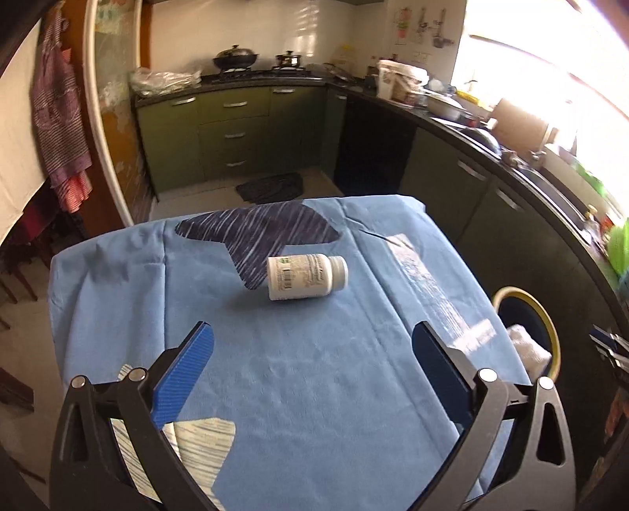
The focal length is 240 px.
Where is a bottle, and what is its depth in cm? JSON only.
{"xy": [308, 276], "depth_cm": 24.5}
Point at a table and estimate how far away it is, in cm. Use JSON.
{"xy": [314, 393], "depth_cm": 20.2}
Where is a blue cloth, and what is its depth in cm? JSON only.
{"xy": [274, 373], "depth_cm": 21.2}
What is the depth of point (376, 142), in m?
1.13
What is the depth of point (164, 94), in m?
1.02
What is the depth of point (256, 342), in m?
0.23
